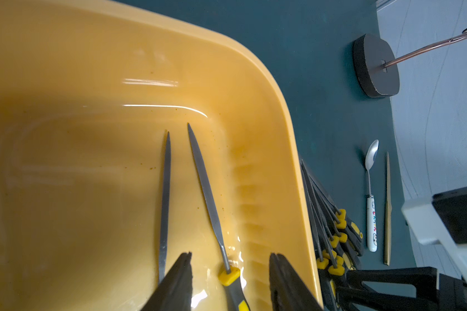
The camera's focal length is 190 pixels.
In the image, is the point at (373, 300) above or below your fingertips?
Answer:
In the image, the point at (373, 300) is below the fingertips.
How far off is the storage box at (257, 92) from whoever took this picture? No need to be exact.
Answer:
Estimated at 120 mm.
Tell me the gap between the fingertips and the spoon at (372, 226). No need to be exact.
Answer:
My estimate: 320 mm.
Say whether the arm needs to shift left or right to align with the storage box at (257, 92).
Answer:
Confirmed: right.
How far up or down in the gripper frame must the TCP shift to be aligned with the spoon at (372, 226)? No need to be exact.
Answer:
It's 146 mm down in the gripper's frame.
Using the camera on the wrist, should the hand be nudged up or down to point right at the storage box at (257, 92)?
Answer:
Up.
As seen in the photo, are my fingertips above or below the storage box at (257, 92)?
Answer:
In the photo, the fingertips are below the storage box at (257, 92).
